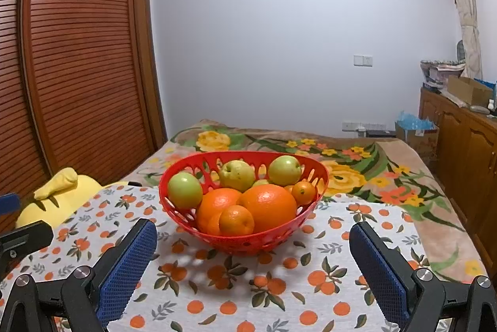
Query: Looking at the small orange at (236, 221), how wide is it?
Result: 1.6 inches.
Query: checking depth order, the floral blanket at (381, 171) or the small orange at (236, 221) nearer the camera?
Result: The small orange.
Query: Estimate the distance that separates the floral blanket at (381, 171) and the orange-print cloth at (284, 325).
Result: 39.1 inches.
